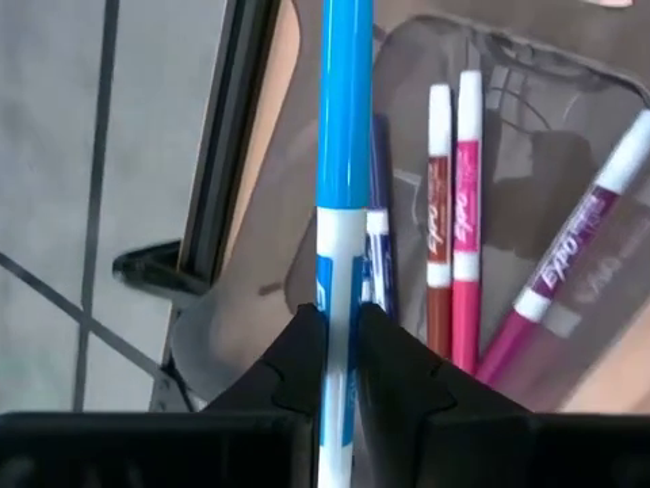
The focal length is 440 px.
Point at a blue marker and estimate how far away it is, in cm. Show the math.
Pixel: (345, 60)
Edges: (317, 243), (364, 244)
Span in the image = √((364 − 317)² + (244 − 243)²) = 47 px
Real span ≈ 1.0 cm
Distance = focal length × real span ÷ span in the image = 440 × 1.0 ÷ 47 = 9.4 cm
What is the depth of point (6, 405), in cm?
235.5
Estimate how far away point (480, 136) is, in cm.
18.8
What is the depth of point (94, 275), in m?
1.734
